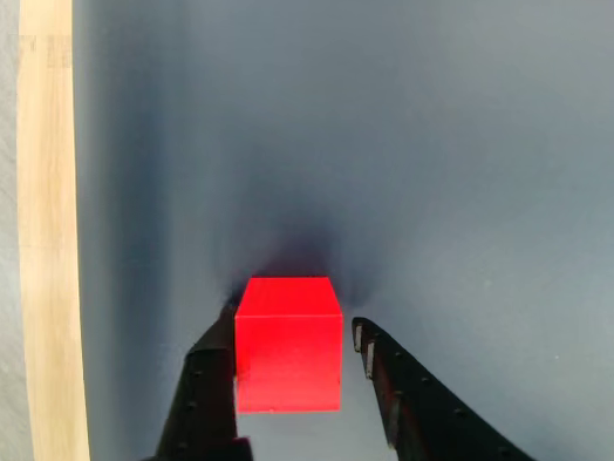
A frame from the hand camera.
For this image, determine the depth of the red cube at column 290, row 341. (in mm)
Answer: Its depth is about 97 millimeters.
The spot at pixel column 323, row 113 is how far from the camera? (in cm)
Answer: The camera is 12.3 centimeters from the spot at pixel column 323, row 113.
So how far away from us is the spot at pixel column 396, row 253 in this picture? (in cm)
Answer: 13.5 centimeters from the camera.
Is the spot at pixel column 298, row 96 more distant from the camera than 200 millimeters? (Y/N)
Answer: N
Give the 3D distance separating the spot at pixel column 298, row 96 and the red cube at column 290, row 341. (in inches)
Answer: About 3.8 inches, straight-line.
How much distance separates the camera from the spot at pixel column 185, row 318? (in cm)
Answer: 13.7 centimeters or so.
